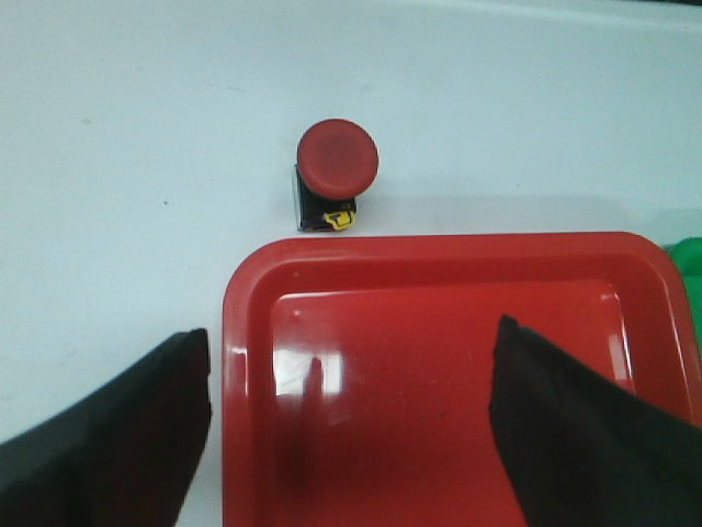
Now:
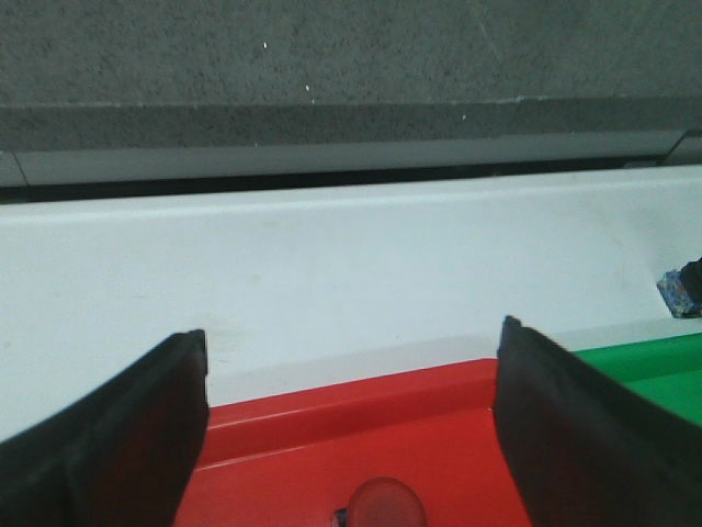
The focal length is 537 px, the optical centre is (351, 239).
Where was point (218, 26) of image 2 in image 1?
out of view
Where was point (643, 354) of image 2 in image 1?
out of view
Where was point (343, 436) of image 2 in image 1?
[443, 285]
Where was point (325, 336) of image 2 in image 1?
[434, 173]
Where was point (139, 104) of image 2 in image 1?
out of view
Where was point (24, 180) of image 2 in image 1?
out of view
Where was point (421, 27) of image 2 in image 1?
out of view
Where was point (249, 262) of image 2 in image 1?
[356, 70]
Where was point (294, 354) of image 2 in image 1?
[399, 188]
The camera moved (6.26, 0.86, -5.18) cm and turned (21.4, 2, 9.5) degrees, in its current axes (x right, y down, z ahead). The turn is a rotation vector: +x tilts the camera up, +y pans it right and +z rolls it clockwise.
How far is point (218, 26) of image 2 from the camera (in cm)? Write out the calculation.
Same point in image 1: out of view, so can't triangulate
Depth by eye ≈ 42.6 cm
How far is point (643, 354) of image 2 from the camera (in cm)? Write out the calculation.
Same point in image 1: out of view, so can't triangulate
Depth by eye ≈ 38.7 cm
